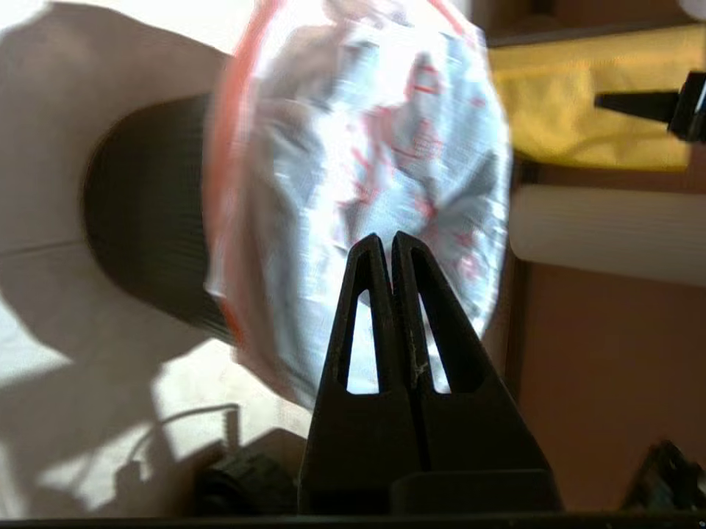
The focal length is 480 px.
bin position in the image: (157, 217)
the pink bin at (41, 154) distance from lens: No pink bin in this image.
the spot at pixel (582, 155) to the spot at pixel (28, 77) dist: 30.4 inches.
